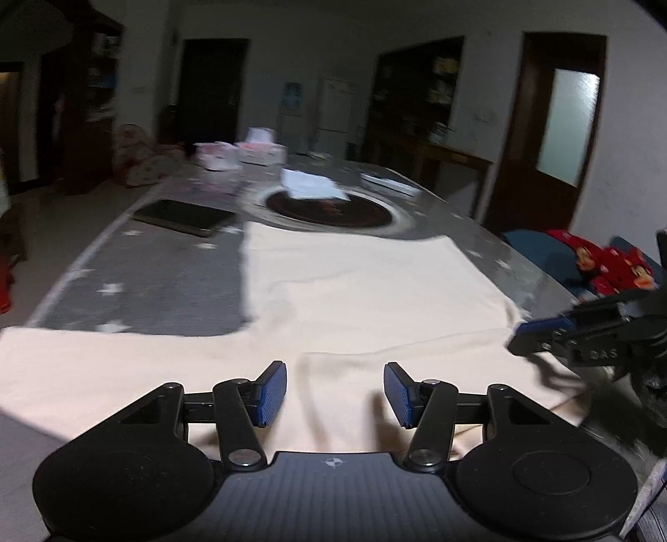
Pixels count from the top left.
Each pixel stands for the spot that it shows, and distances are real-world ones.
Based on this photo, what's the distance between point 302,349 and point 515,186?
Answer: 2.72 meters
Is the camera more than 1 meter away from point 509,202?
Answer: Yes
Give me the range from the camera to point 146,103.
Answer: 2.86 meters
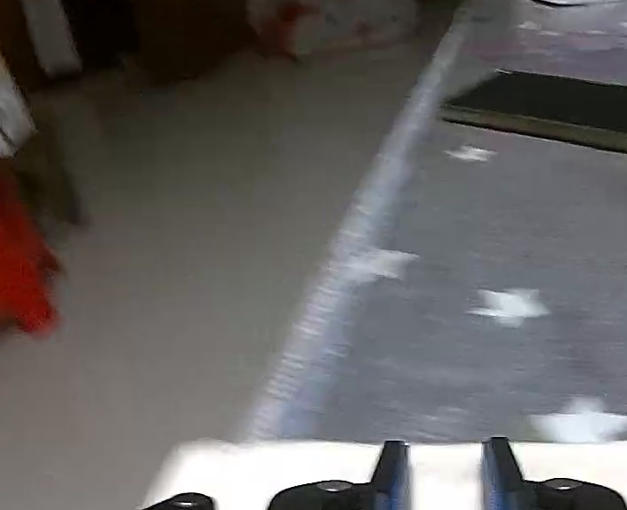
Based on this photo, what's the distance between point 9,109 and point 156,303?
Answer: 0.81 meters
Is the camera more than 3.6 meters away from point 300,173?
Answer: No
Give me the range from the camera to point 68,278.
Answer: 1.95 meters
